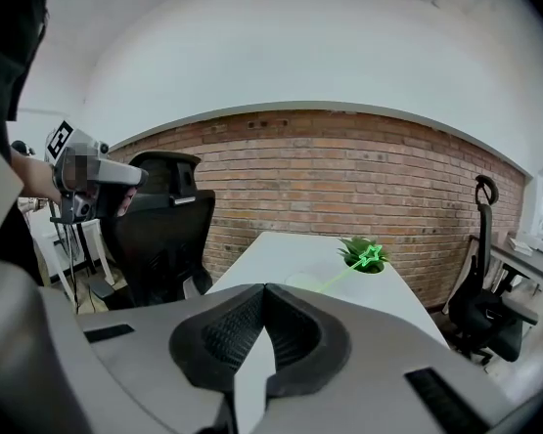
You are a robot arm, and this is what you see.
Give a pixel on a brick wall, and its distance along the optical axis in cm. <341, 176>, 76.4 centimetres
